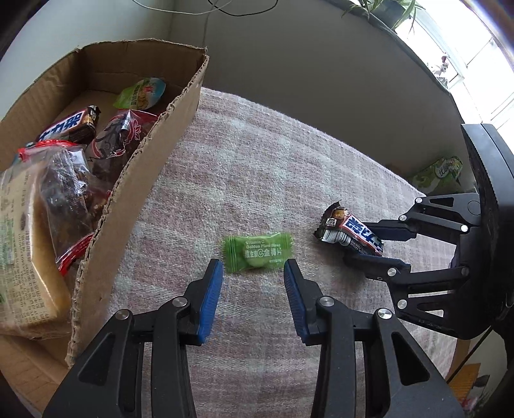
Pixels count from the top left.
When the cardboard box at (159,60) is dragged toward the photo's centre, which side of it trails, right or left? Left.
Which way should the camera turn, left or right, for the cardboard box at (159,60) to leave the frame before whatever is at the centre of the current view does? Right.
